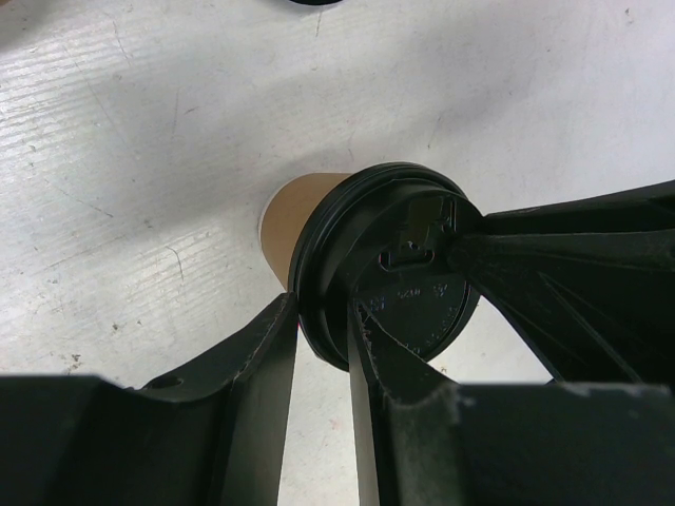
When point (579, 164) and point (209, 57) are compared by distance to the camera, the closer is point (209, 57).
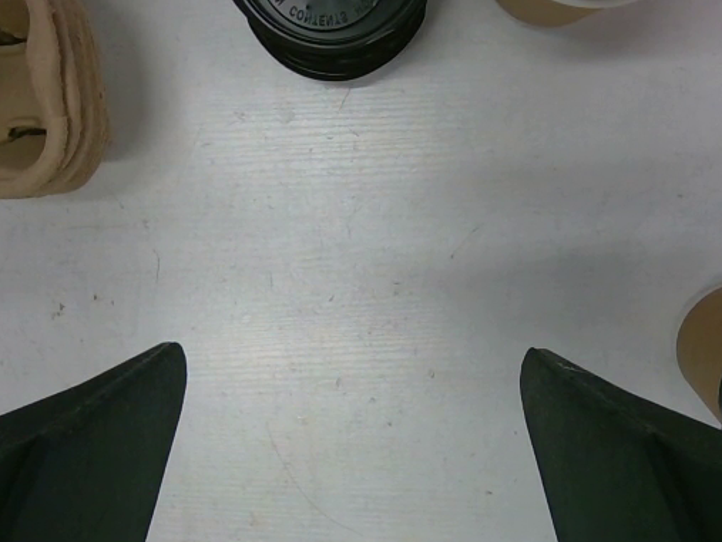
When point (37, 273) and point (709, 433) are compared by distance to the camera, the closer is point (709, 433).
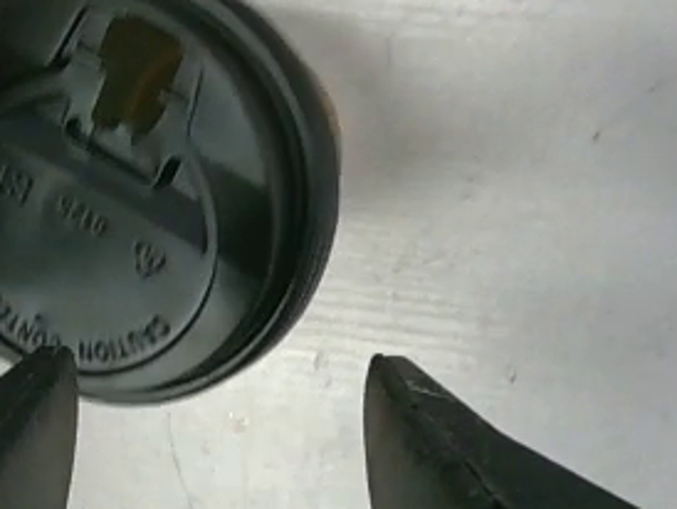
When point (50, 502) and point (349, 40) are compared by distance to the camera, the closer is point (50, 502).
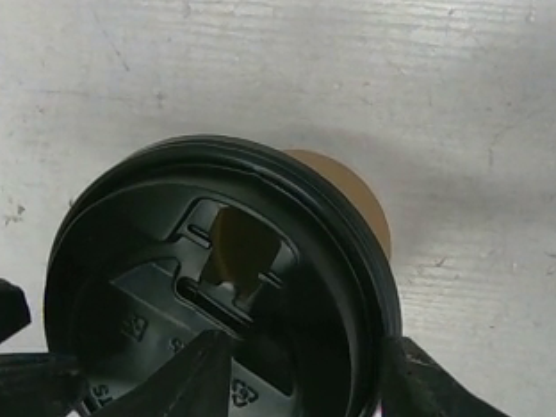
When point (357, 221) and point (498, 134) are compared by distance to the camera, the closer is point (357, 221).
